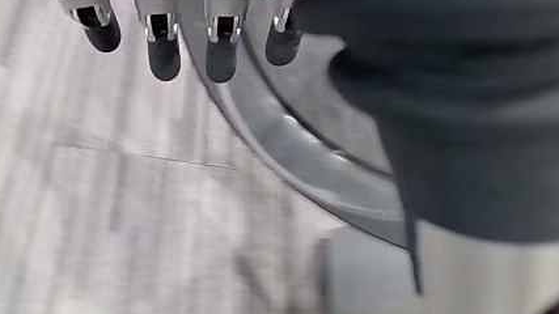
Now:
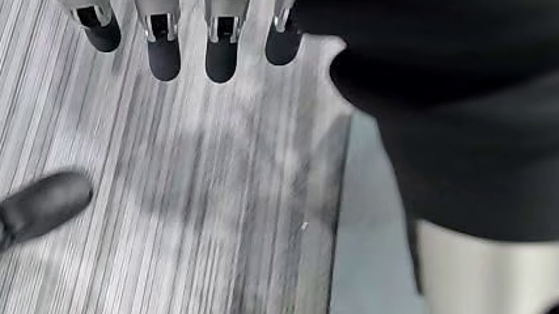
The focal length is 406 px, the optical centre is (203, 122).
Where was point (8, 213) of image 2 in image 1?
out of view
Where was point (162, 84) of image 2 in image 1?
[156, 238]
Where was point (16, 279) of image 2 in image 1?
out of view
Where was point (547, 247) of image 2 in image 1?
on the gripper
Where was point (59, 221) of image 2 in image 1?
out of view
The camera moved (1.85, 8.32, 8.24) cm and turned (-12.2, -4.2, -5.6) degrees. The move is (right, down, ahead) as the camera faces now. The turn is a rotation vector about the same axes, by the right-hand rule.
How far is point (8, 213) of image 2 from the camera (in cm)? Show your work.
Same point in image 1: out of view, so can't triangulate
Estimated depth ≈ 44.3 cm
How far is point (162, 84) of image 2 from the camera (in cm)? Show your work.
Same point in image 1: (156, 238)
Lens distortion: small
With the camera's turn undone = (156, 238) rotated by (12.2, 4.2, 5.6) degrees = (181, 145)
Parallax in y = 145 - 84 = 61 px
Pixels from centre = 145 - 122 = 23 px
Depth = (focal length × move down - pixels from centre × move ahead) / parallax = (406 × 8.32 - 23 × 8.24) / 61 = (3377.92 - 189.52) / 61 = 3188.4 / 61 = 52.3 cm
